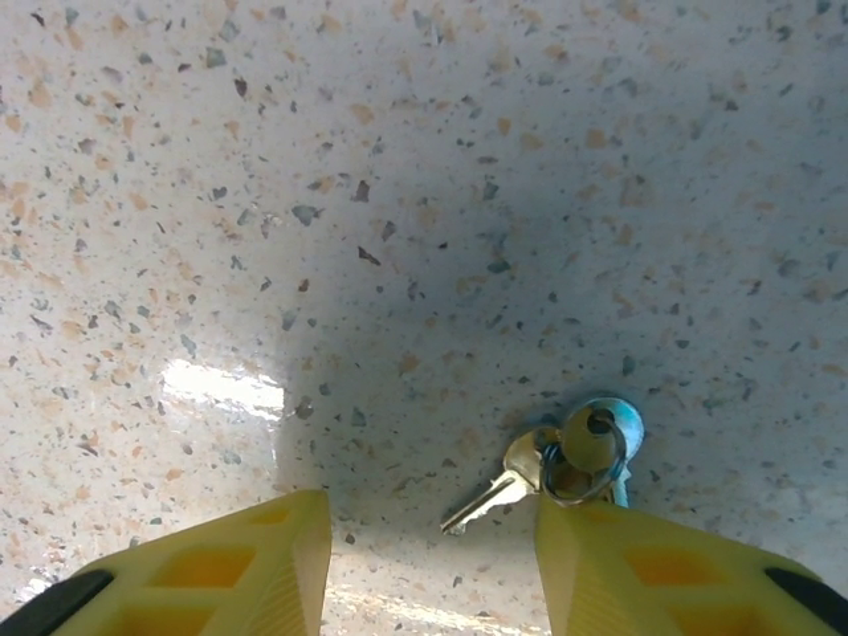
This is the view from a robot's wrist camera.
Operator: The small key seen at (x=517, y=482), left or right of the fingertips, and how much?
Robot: Right by 15 millimetres.
